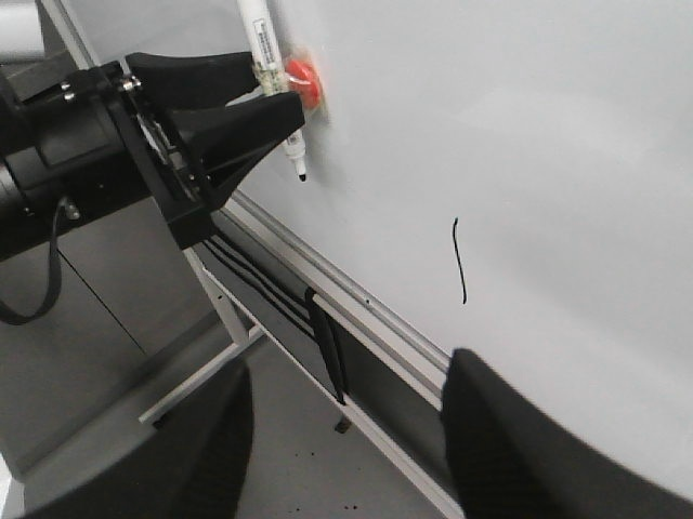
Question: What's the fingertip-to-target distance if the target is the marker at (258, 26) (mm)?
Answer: 219 mm, roughly.

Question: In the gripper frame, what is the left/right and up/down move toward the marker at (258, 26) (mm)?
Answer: You'd move 45 mm left and 81 mm up.

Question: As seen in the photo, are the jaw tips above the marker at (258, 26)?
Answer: No.

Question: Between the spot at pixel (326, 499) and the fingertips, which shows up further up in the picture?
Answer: The fingertips are further up in the picture.

